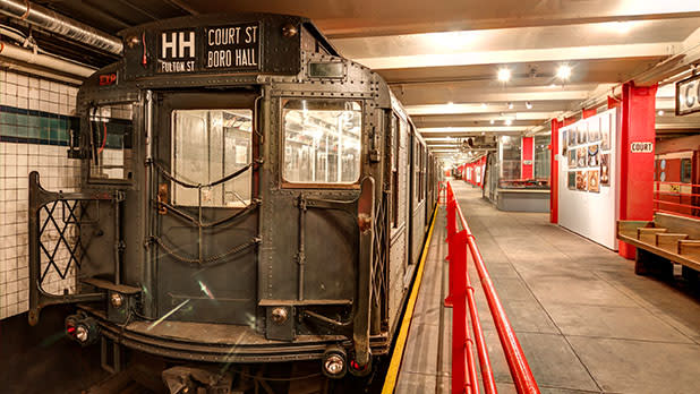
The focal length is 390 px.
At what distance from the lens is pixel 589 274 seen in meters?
7.38

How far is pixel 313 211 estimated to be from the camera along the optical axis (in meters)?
3.44

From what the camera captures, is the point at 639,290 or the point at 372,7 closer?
the point at 372,7

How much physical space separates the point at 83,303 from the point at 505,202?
1787cm

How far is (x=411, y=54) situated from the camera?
306 inches

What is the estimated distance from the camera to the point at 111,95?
376 centimetres

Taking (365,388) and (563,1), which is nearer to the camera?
(365,388)

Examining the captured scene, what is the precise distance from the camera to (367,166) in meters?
3.39

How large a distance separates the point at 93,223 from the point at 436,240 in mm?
9038

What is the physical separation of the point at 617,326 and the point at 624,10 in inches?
163

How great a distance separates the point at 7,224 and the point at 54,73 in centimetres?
186

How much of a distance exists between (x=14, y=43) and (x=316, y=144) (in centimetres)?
338

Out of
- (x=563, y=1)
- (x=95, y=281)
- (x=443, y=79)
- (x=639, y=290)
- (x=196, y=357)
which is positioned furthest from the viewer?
(x=443, y=79)

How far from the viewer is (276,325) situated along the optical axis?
3.32 metres

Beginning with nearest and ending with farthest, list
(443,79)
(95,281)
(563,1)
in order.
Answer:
(95,281), (563,1), (443,79)

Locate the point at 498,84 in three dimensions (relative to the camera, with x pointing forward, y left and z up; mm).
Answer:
(9586, -3623, 2741)

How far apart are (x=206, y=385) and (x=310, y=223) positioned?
5.13ft

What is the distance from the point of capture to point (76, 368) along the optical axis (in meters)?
5.00

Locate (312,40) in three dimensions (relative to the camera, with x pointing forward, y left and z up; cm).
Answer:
(364, 35, 145)

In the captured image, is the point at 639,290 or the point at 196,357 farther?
the point at 639,290

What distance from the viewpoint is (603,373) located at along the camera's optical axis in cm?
383

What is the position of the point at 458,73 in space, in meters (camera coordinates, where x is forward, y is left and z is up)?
(8.46, -2.32, 2.66)

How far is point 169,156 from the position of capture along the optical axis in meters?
3.68
